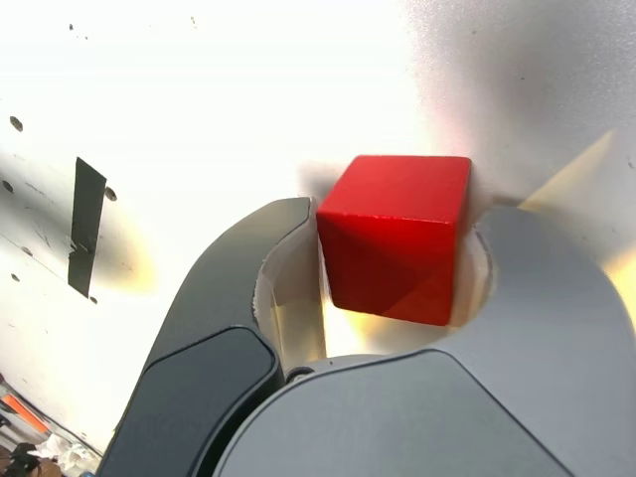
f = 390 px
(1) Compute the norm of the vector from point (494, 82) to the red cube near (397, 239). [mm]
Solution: 55 millimetres
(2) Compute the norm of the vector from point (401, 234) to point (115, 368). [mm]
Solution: 382 millimetres
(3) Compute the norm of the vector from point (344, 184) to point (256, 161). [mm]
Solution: 55 millimetres
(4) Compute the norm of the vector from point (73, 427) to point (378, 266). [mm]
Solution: 739 millimetres
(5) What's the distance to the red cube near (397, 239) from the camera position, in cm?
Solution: 10.7 centimetres
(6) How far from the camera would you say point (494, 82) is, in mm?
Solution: 112 millimetres
